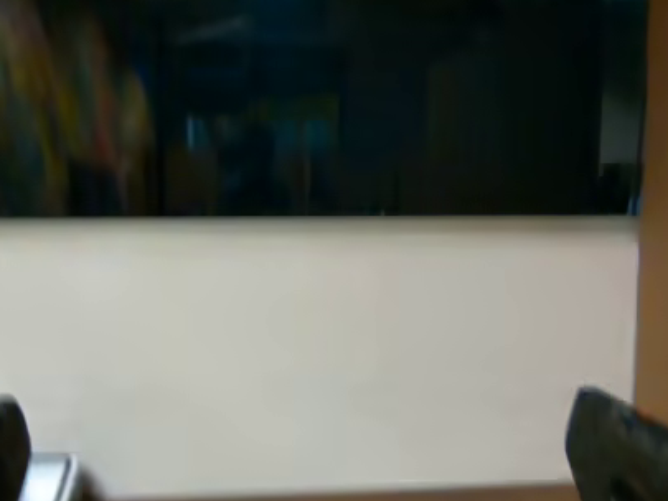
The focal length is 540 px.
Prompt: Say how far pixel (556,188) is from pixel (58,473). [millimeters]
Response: They're about 724 millimeters apart.

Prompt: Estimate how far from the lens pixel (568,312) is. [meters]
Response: The depth is 0.749 meters.

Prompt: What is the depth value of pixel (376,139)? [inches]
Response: Close to 27.3 inches.

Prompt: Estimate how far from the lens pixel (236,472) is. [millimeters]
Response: The depth is 708 millimeters.

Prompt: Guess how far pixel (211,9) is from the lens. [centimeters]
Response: It's roughly 64.8 centimeters from the lens.

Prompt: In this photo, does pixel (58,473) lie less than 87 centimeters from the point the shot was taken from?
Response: yes

